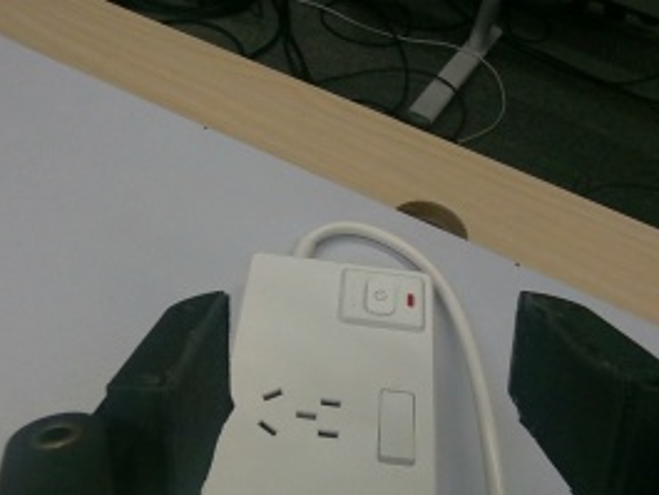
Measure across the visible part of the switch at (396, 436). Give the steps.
Physical size ≈ 2.9 cm
Opposite edges: (396, 391), (396, 463)
Apparent size = 463 - 391 = 72 px
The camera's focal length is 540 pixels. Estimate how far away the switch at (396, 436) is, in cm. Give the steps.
Depth = focal length × physical size / apparent size = 540 × 2.9 / 72 = 21.8 cm
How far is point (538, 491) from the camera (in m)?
0.228
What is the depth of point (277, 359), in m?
0.224
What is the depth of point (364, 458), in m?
0.203
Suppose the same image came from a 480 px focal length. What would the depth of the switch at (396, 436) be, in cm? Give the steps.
Depth = focal length × physical size / apparent size = 480 × 2.9 / 72 = 19.3 cm
